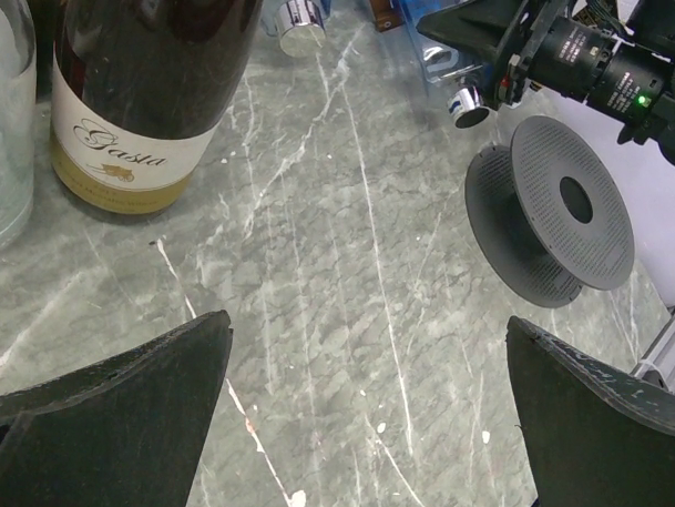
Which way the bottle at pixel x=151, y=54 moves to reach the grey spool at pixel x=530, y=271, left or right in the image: right.
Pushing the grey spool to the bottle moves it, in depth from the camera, closer
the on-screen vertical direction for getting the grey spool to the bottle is up
